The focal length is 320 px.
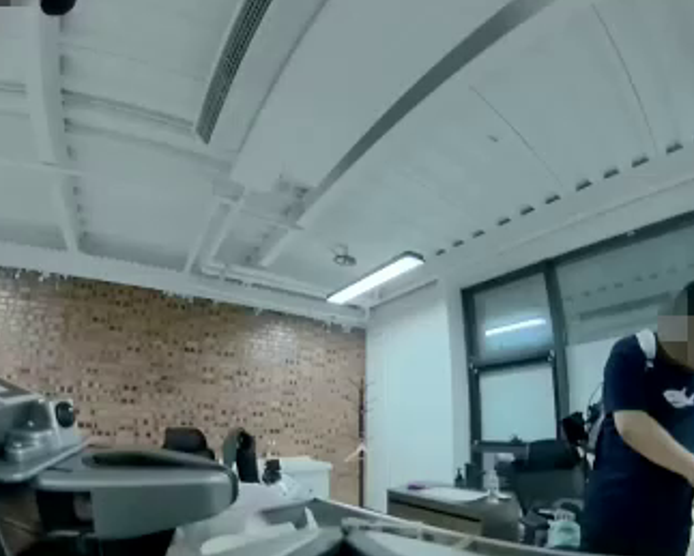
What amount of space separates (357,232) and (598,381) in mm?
2474

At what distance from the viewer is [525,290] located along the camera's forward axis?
116.90 inches

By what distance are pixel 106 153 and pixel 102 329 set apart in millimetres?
1840

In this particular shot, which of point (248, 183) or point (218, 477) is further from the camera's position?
point (248, 183)

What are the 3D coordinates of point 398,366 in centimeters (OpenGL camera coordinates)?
(60.5, -100.7, -366.6)

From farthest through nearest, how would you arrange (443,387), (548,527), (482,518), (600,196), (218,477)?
(443,387) → (600,196) → (482,518) → (548,527) → (218,477)

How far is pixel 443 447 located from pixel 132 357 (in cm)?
333.2

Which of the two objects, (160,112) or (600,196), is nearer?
(160,112)

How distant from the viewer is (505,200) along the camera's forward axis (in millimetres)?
2662

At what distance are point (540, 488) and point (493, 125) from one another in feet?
7.29

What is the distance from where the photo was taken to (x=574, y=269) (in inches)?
104.46

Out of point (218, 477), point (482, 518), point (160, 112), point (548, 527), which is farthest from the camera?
point (160, 112)

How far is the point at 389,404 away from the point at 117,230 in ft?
11.43

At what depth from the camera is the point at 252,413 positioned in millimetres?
3393

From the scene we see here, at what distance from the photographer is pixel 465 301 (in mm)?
3405

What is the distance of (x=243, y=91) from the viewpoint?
154.8cm

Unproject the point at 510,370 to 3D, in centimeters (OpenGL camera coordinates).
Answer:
(155.0, -81.0, -279.6)

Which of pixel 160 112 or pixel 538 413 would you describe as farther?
pixel 538 413

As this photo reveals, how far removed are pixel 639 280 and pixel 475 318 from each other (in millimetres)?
1599

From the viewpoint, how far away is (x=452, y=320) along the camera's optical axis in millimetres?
3221

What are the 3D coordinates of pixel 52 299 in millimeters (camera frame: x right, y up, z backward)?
(-3059, -35, -2779)

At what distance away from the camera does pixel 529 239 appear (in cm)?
270.5

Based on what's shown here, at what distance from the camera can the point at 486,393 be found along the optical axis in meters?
2.91
